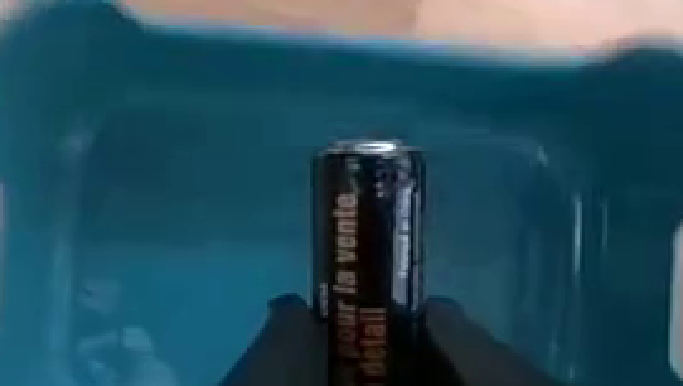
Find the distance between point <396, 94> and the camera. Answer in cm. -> 19.7
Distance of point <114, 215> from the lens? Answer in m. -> 0.192
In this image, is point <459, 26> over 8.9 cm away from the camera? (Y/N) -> Y.
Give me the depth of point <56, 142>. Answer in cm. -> 18.4
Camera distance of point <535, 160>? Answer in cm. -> 20.9
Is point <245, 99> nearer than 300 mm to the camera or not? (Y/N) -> Y.
